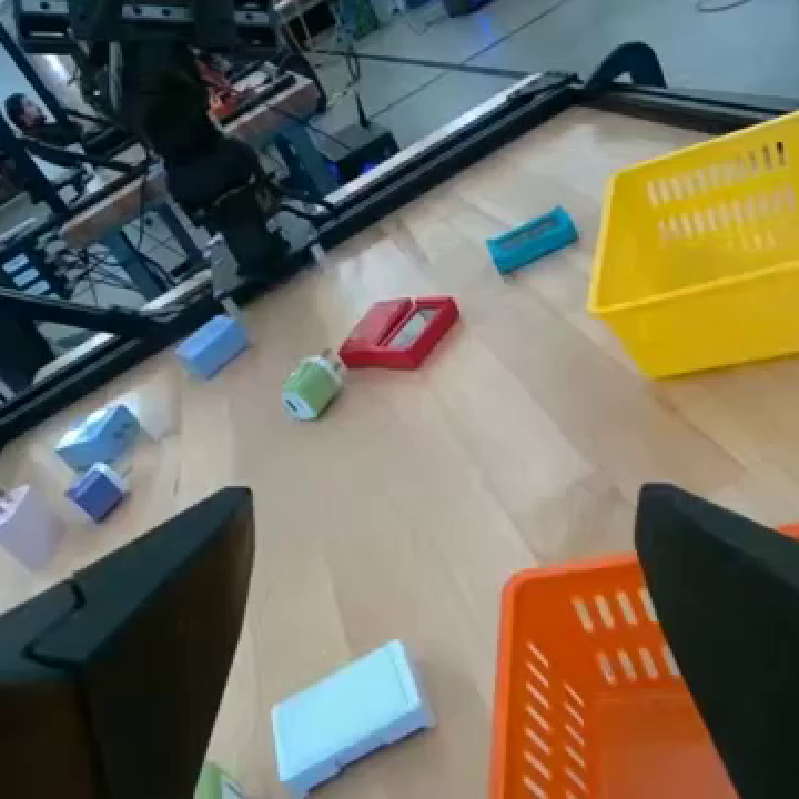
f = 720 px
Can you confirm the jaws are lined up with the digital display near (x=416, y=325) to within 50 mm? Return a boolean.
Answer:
false
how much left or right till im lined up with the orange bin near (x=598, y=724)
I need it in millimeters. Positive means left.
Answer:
-61
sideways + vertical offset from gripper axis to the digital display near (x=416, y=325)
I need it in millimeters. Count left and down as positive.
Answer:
-9, 76
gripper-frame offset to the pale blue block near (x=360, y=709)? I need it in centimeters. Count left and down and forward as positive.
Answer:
2.1, 15.4, 12.0
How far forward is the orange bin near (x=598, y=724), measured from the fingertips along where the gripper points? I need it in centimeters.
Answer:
9.3
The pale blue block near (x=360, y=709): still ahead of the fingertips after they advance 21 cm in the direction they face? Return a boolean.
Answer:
false
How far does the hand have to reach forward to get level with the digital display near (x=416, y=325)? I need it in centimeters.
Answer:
39.6
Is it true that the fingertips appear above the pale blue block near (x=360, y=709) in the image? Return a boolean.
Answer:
true
